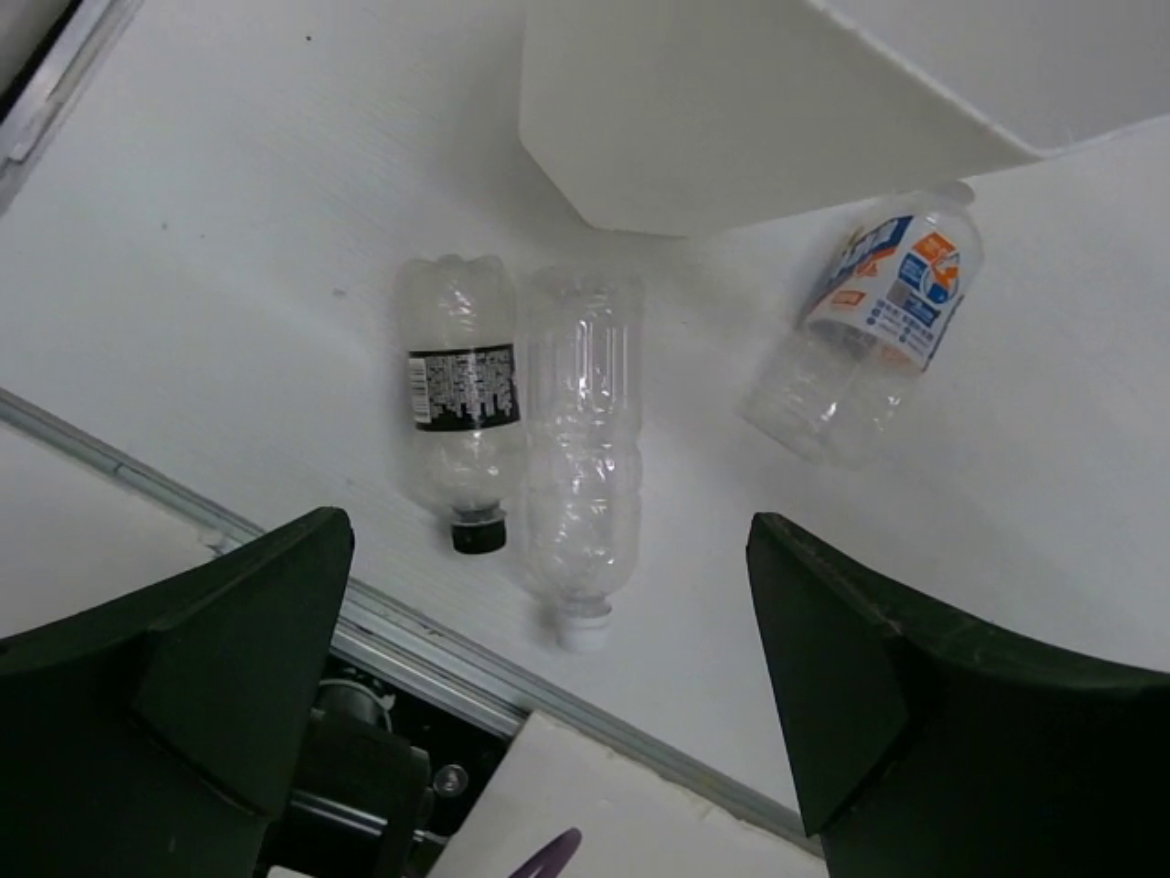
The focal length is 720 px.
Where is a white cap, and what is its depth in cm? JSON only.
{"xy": [578, 631], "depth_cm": 39.8}
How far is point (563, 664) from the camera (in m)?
0.441
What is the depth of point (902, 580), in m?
0.487
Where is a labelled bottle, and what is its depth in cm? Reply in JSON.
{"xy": [457, 302], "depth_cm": 35.4}
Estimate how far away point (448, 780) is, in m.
0.428
